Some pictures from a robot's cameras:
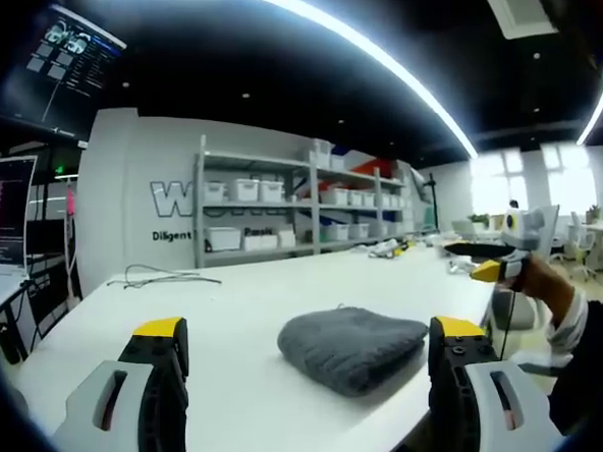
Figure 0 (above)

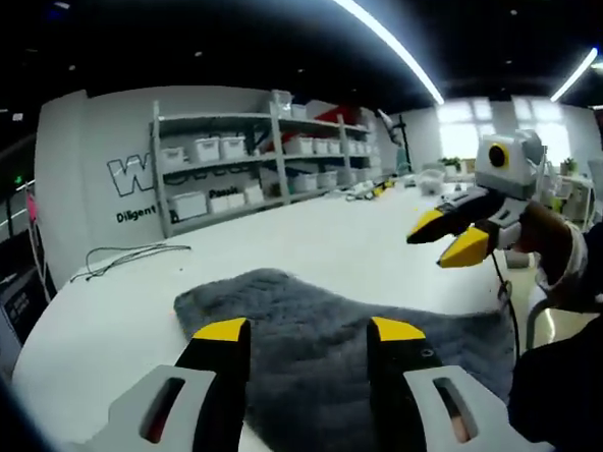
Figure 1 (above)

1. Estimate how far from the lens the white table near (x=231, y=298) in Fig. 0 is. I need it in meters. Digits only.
0.63
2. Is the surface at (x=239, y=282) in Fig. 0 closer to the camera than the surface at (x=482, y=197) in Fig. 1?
no
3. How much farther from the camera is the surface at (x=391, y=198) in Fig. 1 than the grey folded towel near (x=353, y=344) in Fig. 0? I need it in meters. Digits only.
0.82
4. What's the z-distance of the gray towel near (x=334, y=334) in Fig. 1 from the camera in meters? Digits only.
0.17
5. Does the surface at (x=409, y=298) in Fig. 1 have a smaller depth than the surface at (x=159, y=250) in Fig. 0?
yes
